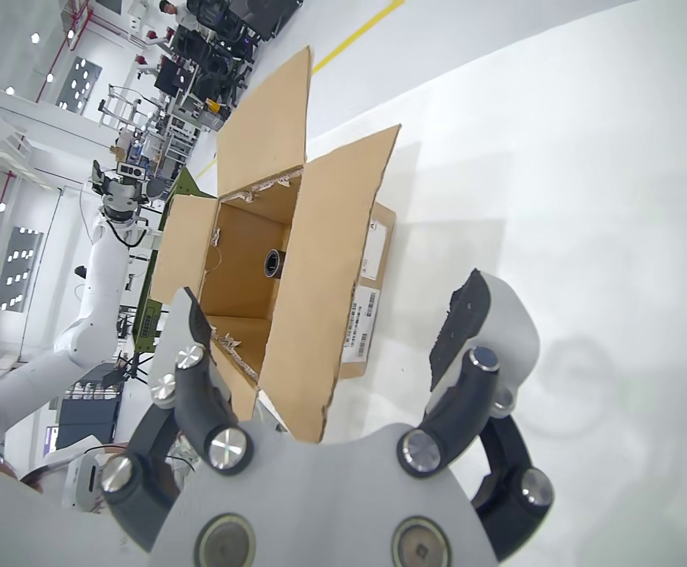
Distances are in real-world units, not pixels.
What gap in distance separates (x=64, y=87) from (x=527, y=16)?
788.4 cm

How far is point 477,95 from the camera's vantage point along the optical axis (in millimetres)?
293

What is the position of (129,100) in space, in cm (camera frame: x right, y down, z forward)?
(-394.2, -338.2, 465.5)

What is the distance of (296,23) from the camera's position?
2843 millimetres

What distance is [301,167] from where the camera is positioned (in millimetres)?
266

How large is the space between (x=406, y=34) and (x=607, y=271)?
1799mm

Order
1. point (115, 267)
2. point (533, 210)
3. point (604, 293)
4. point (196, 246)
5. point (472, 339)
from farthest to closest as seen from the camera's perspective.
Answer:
point (115, 267), point (196, 246), point (533, 210), point (604, 293), point (472, 339)

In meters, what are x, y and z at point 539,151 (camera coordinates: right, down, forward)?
(0.203, -0.122, 0.236)

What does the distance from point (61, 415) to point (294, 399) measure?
219.68 inches

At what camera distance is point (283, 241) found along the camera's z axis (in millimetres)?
579

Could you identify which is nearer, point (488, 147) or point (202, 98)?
point (488, 147)

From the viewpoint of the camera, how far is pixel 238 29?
327.6 centimetres

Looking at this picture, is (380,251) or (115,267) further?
(115,267)

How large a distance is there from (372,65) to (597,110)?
1785 millimetres

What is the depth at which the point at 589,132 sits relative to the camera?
0.206m

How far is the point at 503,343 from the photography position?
73 mm

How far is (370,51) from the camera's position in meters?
1.595

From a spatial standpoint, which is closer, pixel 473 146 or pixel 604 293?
pixel 604 293

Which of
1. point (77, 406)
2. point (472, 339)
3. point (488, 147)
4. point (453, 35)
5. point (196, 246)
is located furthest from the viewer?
point (77, 406)

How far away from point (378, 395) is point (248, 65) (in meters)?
4.971

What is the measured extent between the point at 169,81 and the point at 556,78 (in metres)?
5.131

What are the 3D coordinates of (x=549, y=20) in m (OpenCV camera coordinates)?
(0.772, -0.905, 0.778)

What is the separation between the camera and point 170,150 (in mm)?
4971
